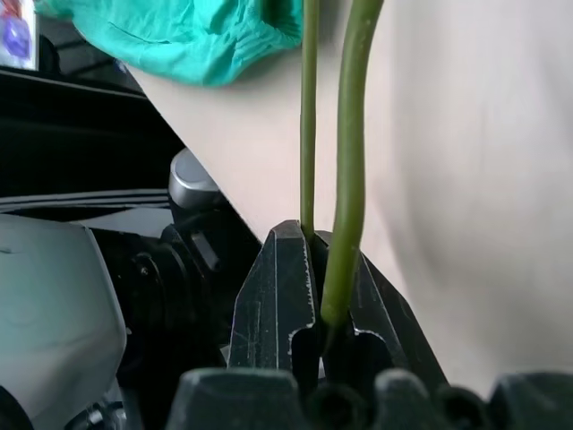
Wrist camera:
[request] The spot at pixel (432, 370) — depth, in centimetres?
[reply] Looks like 5.7 cm.
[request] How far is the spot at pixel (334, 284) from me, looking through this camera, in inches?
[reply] Estimated at 2.4 in.
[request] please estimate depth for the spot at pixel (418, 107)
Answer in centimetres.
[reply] It's 11.6 cm away.
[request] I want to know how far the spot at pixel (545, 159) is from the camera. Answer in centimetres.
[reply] Depth: 9.3 cm.
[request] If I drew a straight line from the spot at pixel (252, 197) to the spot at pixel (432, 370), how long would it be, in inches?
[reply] Best guess: 5.3 in.
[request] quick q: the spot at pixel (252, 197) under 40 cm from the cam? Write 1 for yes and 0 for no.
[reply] 1
